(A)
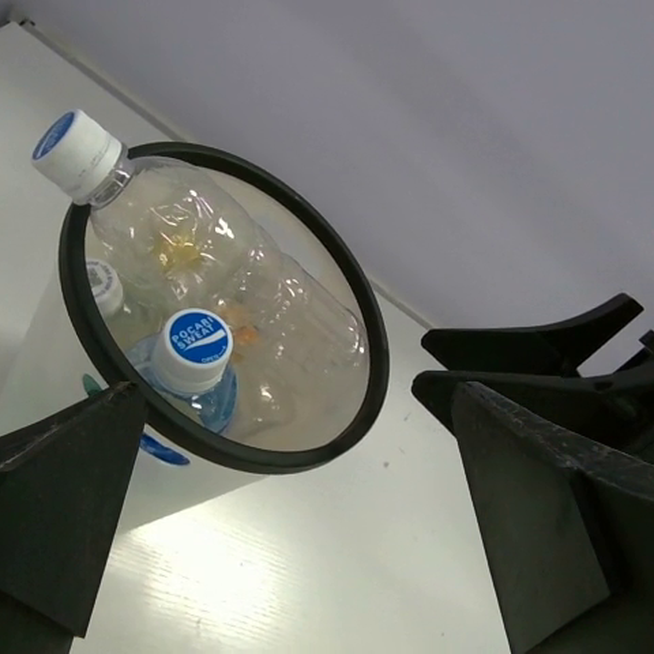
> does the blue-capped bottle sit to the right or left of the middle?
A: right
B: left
B
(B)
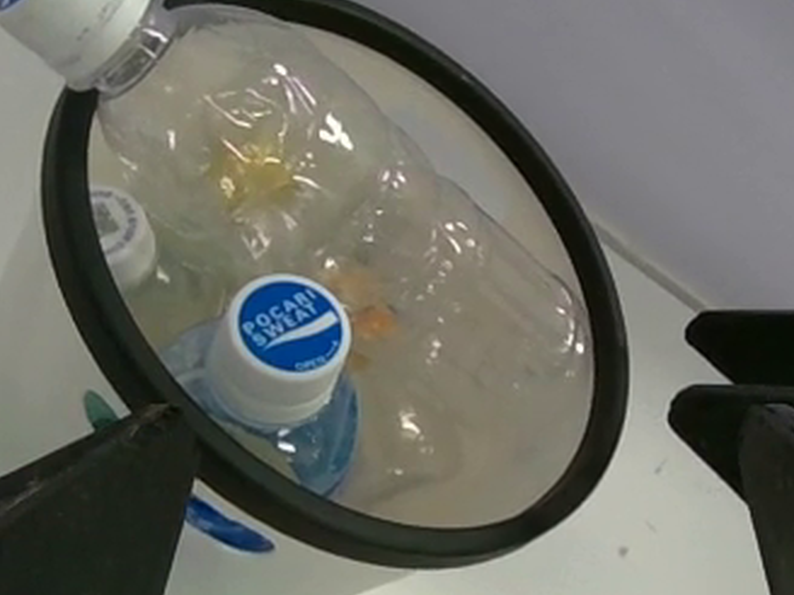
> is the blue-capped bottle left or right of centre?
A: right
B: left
B
